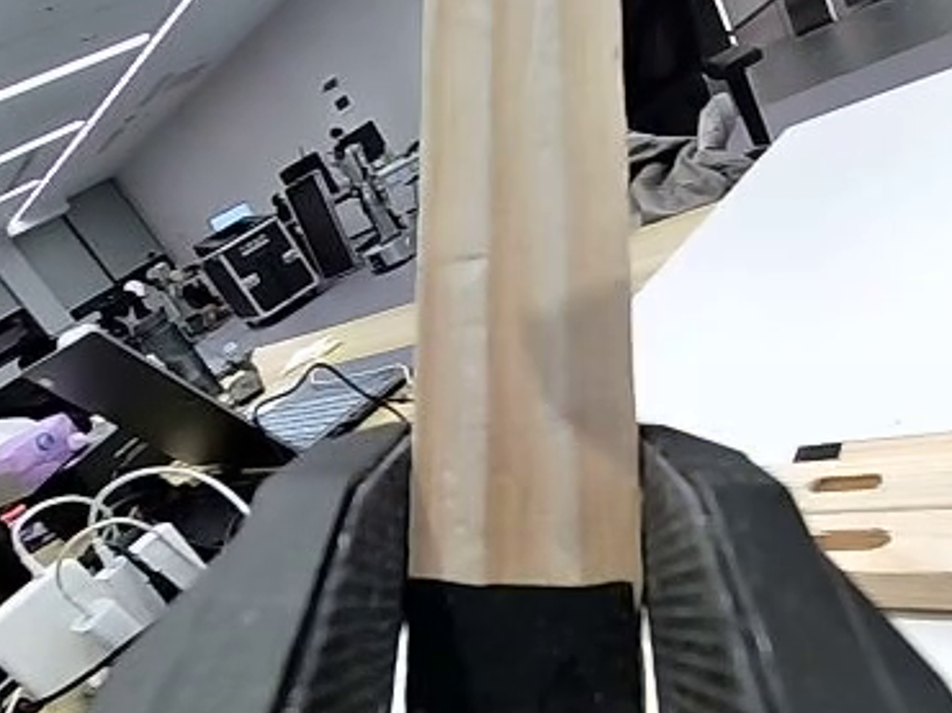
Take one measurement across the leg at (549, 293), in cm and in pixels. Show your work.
Actual size ≈ 2.7 cm
Endpoints: (419, 295), (630, 292)
Size in the image = √((630 − 419)² + (295 − 292)²) = 211 px
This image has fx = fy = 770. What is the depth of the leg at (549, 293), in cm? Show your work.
Depth = focal length × actual size ÷ size in the image = 770 × 2.7 ÷ 211 = 9.9 cm
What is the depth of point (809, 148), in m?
0.86
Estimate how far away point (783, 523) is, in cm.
7.3
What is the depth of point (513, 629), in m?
0.09
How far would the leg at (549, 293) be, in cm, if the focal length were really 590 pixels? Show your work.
Depth = focal length × actual size ÷ size in the image = 590 × 2.7 ÷ 211 = 7.5 cm
